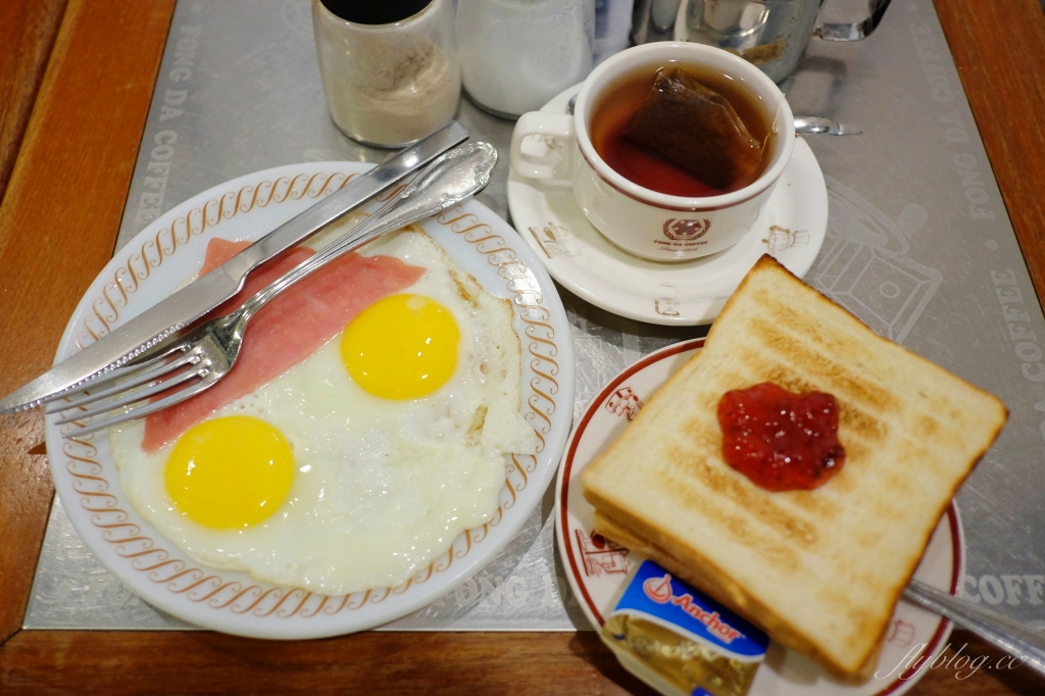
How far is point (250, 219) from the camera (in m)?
0.315
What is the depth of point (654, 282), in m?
0.355
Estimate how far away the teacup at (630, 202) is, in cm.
34.3
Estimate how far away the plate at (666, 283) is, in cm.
36.5
